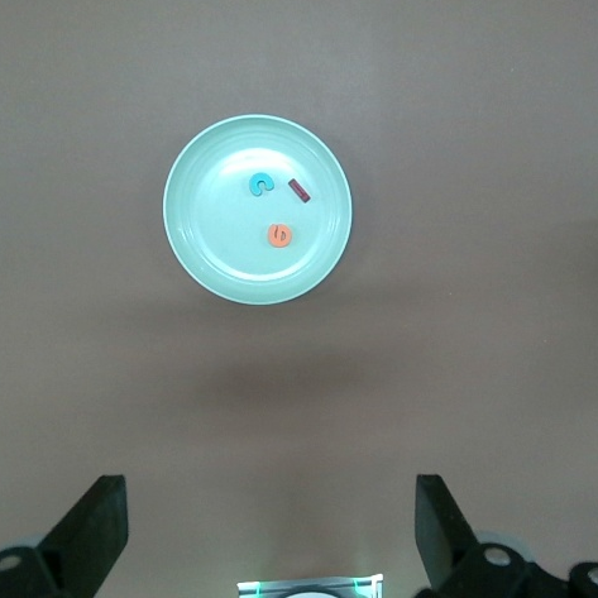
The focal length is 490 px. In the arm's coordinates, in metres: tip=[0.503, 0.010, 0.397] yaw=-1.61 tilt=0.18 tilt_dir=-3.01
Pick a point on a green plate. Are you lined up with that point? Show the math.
Green plate: at (211, 252)
Going straight down, the gripper lands at: (282, 264)
Gap right in the picture ≈ -0.078 m
Gap up in the picture ≈ 0.015 m
Picture right, in the arm's axes = (cos(yaw), sin(yaw)) = (cos(-1.61), sin(-1.61)) = (-0.039, -0.999)
Picture up, in the arm's axes = (-sin(yaw), cos(yaw)) = (0.999, -0.039)
Move = gap right × picture right + gap up × picture up = -0.078 × (-0.039, -0.999) + 0.015 × (0.999, -0.039) = (0.018, 0.077) m
Target = tip + move = (0.503, 0.010) + (0.018, 0.077) = (0.521, 0.087) m
Length of the move = √(0.018² + 0.077²) = 0.079 m
Lined up (within 0.02 m)? 0.079 ≥ 0.02, so no
